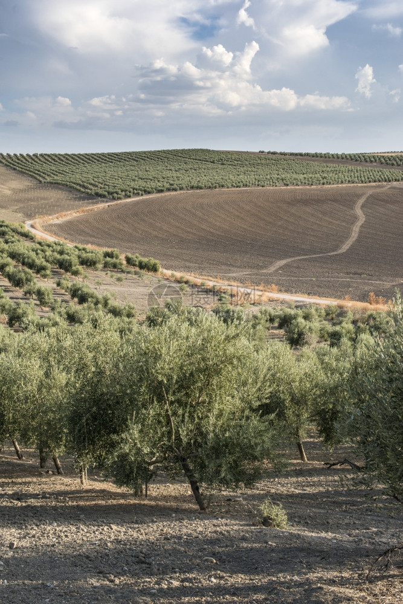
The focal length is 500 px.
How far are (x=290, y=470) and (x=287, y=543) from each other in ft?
29.8

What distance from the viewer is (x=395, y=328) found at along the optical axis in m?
10.6

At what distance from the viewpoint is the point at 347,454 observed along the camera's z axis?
945 inches

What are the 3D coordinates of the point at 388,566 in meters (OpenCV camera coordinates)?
(3.89, 5.51, 10.40)

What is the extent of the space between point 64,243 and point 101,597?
67.0m

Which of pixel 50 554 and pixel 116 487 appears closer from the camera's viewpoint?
pixel 50 554

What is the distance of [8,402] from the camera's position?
59.9 feet

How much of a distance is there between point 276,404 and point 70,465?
9165 mm

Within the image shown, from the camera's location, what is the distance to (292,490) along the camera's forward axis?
18.5 meters

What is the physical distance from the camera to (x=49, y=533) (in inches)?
485

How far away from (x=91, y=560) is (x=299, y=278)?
5442 centimetres

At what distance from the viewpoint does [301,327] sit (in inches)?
1674

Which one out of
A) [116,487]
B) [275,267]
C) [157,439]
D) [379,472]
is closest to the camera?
[379,472]

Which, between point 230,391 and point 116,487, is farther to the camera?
point 116,487

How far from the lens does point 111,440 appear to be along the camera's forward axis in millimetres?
14711

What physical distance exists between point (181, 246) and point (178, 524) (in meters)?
66.9

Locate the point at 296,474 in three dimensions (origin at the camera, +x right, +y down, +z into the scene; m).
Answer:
(3.94, 7.17, 20.78)

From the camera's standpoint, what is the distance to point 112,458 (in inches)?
513

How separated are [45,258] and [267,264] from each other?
29.6 meters

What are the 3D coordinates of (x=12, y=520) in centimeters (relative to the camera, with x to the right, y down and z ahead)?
(-499, 578, 1319)

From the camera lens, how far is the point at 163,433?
13.8 meters

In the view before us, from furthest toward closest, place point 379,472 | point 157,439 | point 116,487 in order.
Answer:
point 116,487, point 157,439, point 379,472

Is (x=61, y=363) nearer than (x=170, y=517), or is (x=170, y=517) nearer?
(x=170, y=517)
